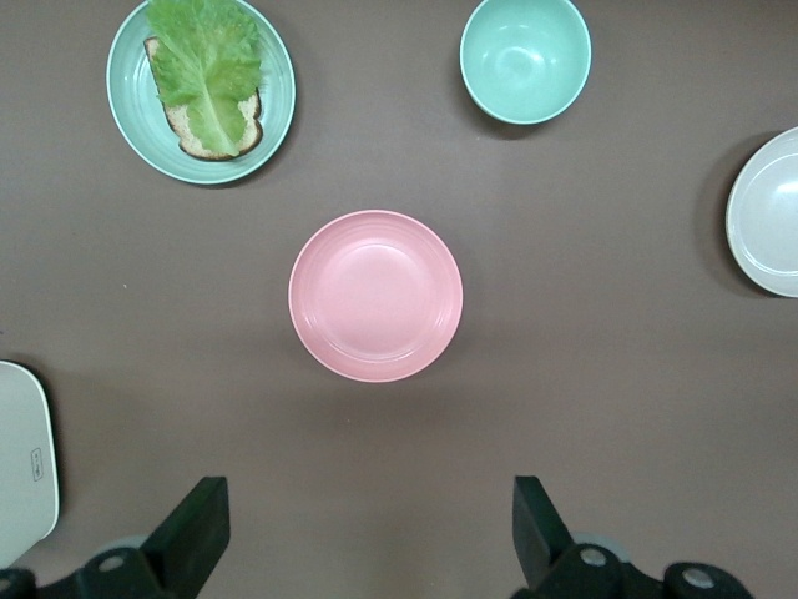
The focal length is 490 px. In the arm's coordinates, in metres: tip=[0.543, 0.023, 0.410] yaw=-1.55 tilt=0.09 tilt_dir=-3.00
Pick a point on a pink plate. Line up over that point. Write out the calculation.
Pink plate: pixel (375, 290)
Going straight down, the gripper lands at: (390, 294)
Gap right in the picture ~ -0.017 m
Gap up in the picture ~ 0.004 m
Picture right, in the arm's axes = (cos(yaw), sin(yaw)) = (cos(-1.55), sin(-1.55)) = (0.021, -1.000)
Picture up, in the arm's axes = (-sin(yaw), cos(yaw)) = (1.000, 0.021)
Move = gap right * picture right + gap up * picture up = -0.017 * (0.021, -1.000) + 0.004 * (1.000, 0.021) = (0.004, 0.017) m
New position = tip + move = (0.543, 0.023) + (0.004, 0.017) = (0.547, 0.040) m
Distance to move = sqrt(0.004**2 + 0.017**2) = 0.017 m
Already lined up (within 0.02 m)? 0.017 < 0.02, so yes
